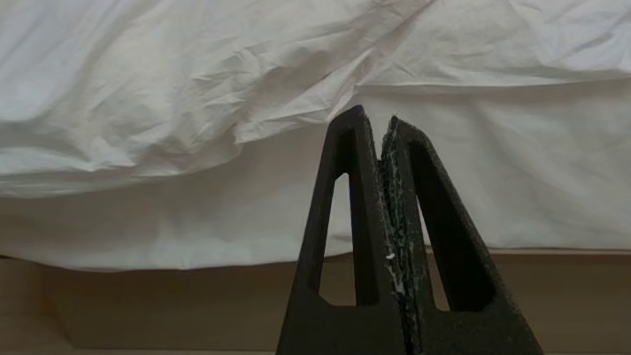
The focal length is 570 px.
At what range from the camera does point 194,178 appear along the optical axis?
57.4 cm

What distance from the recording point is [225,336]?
85.7 centimetres

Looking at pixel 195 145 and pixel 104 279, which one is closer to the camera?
pixel 195 145

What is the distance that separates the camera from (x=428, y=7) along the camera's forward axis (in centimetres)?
45.8

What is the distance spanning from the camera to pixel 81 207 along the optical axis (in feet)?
1.916

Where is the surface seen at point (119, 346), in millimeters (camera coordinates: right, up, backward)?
(-296, -254, -878)

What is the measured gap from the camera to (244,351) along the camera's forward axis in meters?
0.878

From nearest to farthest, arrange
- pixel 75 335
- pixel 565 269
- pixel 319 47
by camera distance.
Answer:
pixel 319 47 → pixel 565 269 → pixel 75 335

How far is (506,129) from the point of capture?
53.2 centimetres

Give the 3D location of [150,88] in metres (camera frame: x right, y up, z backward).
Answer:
(-0.137, 0.074, -0.477)

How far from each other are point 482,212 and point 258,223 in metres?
0.230

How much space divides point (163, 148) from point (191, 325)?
0.431 m

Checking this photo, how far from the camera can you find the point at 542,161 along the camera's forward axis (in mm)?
546

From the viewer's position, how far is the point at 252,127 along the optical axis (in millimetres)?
468

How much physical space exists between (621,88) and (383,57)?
223mm

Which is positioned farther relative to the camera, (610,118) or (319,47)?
(610,118)

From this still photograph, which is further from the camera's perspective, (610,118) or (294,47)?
(610,118)

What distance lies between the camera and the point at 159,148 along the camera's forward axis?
1.592 ft

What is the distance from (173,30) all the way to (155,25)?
16 millimetres

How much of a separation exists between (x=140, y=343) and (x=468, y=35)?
673mm

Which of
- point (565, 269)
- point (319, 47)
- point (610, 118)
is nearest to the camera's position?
point (319, 47)

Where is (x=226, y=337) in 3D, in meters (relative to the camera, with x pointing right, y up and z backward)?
(-0.132, -0.236, -0.857)

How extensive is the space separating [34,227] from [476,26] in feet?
1.541
